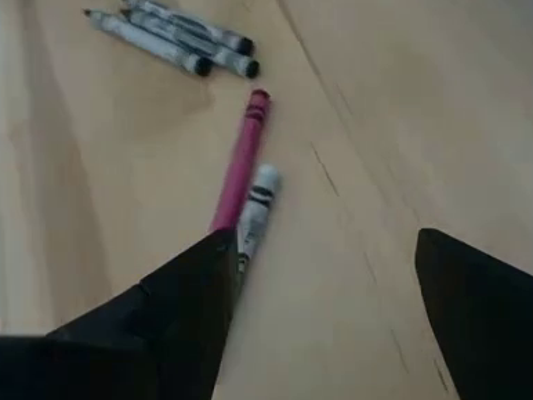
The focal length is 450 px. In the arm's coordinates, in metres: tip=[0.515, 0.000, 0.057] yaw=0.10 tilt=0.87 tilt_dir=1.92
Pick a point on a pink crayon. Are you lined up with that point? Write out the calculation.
Pink crayon: at (238, 174)
Going straight down, the gripper lands at: (364, 297)
Offset right in the image ≈ -0.045 m
Offset up in the image ≈ 0.050 m
Image right, in the arm's axes = (cos(yaw), sin(yaw)) = (cos(0.10), sin(0.10)) = (0.995, 0.100)
Image up, in the arm's axes = (-sin(yaw), cos(yaw)) = (-0.100, 0.995)
Move = offset right · image right + offset up · image up = -0.045 · (0.995, 0.100) + 0.050 · (-0.100, 0.995) = (-0.050, 0.045) m
Goal = tip + move = (0.515, 0.000) + (-0.050, 0.045) = (0.465, 0.045) m
Length of the move = √((-0.050)² + 0.045²) = 0.067 m
Lined up (within 0.02 m)? 0.067 ≥ 0.02, so no
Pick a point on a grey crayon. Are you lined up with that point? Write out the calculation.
Grey crayon: at (256, 208)
Going straight down, the gripper lands at: (364, 297)
Offset right in the image ≈ -0.037 m
Offset up in the image ≈ 0.034 m
Image right, in the arm's axes = (cos(yaw), sin(yaw)) = (cos(0.10), sin(0.10)) = (0.995, 0.100)
Image up, in the arm's axes = (-sin(yaw), cos(yaw)) = (-0.100, 0.995)
Move = offset right · image right + offset up · image up = -0.037 · (0.995, 0.100) + 0.034 · (-0.100, 0.995) = (-0.040, 0.030) m
Goal = tip + move = (0.515, 0.000) + (-0.040, 0.030) = (0.475, 0.030) m
Length of the move = √((-0.040)² + 0.030²) = 0.050 m
Lined up (within 0.02 m)? 0.050 ≥ 0.02, so no
